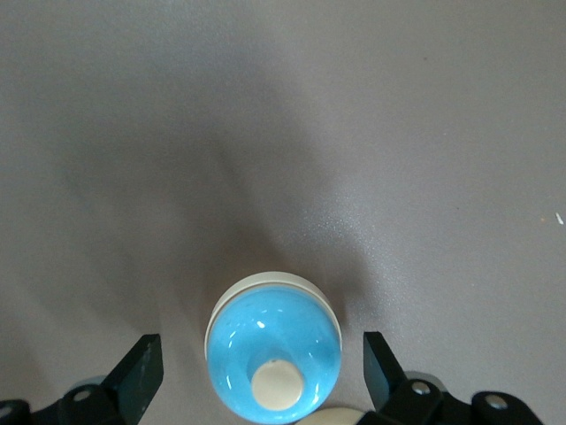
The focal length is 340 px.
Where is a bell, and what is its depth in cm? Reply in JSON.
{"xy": [264, 341], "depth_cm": 12.9}
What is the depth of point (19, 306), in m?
0.161
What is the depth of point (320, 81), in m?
0.157
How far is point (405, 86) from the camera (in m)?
0.159
